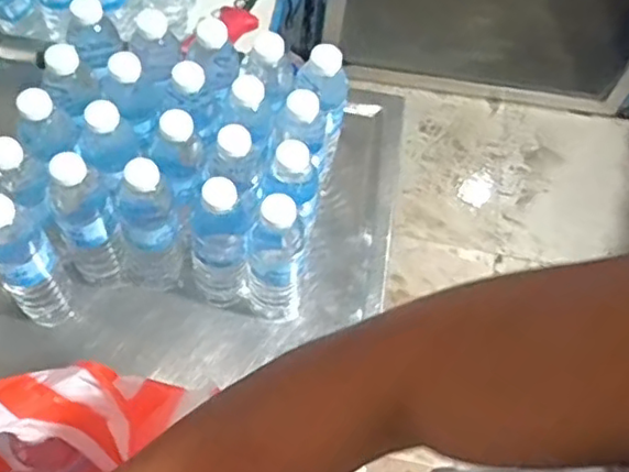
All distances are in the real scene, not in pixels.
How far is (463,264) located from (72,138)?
1299 millimetres

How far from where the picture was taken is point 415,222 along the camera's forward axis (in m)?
1.85

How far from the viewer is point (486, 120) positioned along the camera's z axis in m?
2.01

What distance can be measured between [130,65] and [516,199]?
1419 mm

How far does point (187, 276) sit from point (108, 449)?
298mm

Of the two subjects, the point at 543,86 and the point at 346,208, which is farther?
the point at 543,86

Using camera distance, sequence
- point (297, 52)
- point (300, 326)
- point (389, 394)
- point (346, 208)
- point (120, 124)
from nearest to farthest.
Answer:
point (389, 394)
point (120, 124)
point (300, 326)
point (346, 208)
point (297, 52)

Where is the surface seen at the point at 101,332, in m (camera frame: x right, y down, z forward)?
(-0.252, 0.115, 0.794)

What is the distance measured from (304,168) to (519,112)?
1.50 meters

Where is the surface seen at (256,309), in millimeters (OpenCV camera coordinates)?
(-67, 86, 790)

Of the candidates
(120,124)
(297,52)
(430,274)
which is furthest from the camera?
(297,52)

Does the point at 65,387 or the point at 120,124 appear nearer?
the point at 65,387

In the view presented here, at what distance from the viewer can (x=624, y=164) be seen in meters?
1.91

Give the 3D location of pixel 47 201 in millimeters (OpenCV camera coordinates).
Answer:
(-259, -33, 655)

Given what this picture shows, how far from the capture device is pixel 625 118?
2.02 m

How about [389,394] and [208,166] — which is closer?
[389,394]

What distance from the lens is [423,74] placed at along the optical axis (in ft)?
6.89

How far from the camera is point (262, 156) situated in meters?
0.75

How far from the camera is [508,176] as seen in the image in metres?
1.94

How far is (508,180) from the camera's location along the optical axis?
192.7cm

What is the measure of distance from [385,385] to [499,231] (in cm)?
156.6

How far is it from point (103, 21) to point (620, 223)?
1497mm

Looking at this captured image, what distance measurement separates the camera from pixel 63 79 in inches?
27.69
